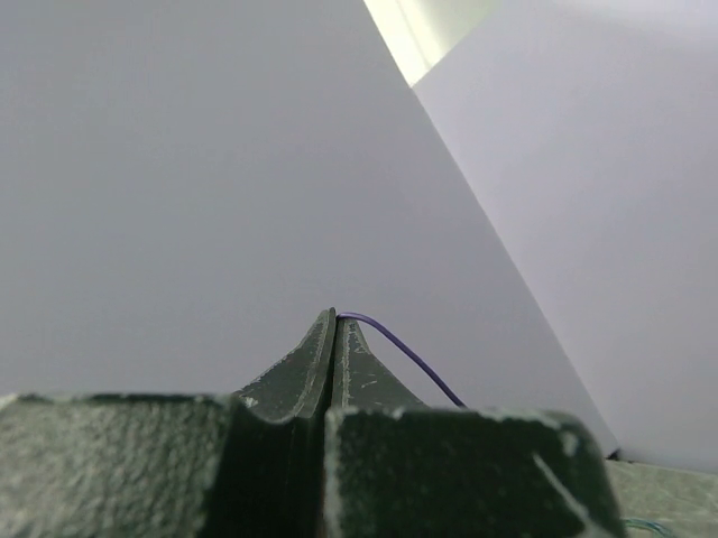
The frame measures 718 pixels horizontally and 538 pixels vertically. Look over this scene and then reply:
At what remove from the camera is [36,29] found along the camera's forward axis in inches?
22.69

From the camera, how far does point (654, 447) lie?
0.865 m

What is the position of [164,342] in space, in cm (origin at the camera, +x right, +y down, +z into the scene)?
(-26.5, 9.7, 59.9)

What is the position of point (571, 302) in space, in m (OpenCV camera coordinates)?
(0.421, 0.059, 0.859)

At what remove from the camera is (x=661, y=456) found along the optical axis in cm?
86.3

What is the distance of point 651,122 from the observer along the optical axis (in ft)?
2.026

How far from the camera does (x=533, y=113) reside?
0.743 metres

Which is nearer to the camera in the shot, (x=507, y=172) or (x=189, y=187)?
(x=189, y=187)

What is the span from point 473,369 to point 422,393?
0.125 m

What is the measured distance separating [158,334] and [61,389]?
127 mm

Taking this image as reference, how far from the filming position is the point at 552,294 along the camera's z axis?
2.908ft

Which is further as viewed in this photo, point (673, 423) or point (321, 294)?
point (673, 423)

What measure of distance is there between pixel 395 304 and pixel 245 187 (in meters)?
0.316

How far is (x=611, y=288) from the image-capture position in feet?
2.554

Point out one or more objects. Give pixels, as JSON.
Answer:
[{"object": "purple cable", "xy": [411, 352]}]

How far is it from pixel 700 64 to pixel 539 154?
0.827 feet

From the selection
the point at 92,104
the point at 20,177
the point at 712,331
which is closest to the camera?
the point at 20,177

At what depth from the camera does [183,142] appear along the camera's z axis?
0.643 metres
